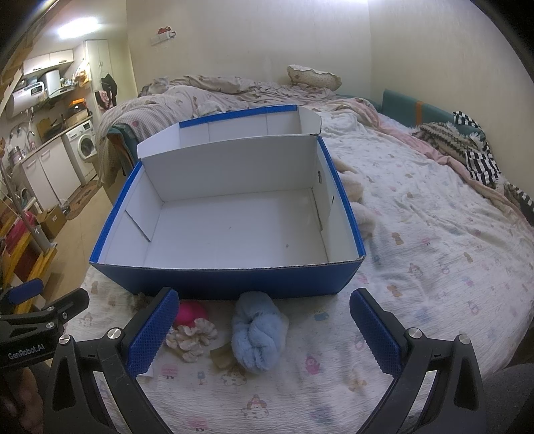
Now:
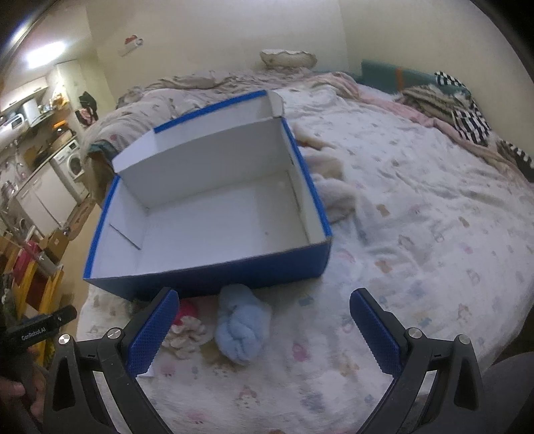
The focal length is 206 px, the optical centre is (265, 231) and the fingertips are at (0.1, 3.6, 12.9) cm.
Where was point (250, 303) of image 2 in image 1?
[271, 312]
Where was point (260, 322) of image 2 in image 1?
[279, 333]
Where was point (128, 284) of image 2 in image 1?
[137, 276]
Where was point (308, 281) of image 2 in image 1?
[324, 297]
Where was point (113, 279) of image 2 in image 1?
[122, 268]
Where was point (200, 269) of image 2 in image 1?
[221, 272]
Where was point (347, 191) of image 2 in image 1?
[368, 216]
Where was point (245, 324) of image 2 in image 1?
[266, 333]
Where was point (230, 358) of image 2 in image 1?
[245, 366]
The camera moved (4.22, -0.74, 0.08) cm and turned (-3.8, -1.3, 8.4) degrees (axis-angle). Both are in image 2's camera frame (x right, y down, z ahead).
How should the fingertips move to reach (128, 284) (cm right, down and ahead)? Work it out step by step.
In image 1: (137, 276)
Lens distortion: too large to triangulate
Depth ≈ 21.7 cm
Right of the camera ≈ -17.8 cm
Down from the camera ≈ 6.8 cm
Offset = (right, down, depth) − fingertips = (-17.8, 6.8, 21.7) − (0.1, 3.6, 12.9) = (-17.9, 3.2, 8.8) cm
Is that point where the fingertips would close? no
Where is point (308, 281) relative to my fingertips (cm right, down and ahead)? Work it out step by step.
In image 1: (324, 297)
Lens distortion: too large to triangulate
Depth ≈ 27.7 cm
Right of the camera ≈ 5.9 cm
Down from the camera ≈ 6.9 cm
Offset = (right, down, depth) − fingertips = (5.9, 6.9, 27.7) − (0.1, 3.6, 12.9) = (5.8, 3.3, 14.8) cm
Is that point where the fingertips would close? no
